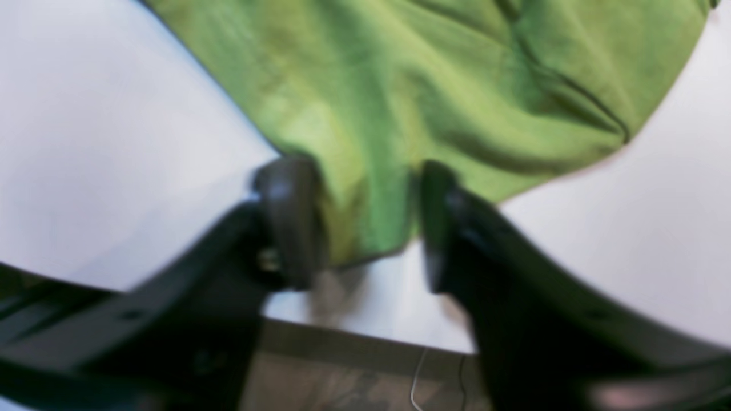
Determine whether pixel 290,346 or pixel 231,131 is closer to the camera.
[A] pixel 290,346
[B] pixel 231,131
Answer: B
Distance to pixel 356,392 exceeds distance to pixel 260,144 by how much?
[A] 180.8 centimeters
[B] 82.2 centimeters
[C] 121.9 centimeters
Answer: B
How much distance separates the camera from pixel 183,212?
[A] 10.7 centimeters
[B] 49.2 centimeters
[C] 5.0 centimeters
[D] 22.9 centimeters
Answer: A
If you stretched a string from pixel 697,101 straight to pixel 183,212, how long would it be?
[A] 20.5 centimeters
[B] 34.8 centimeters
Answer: A
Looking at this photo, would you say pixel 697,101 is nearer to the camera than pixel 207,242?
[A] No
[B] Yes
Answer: A
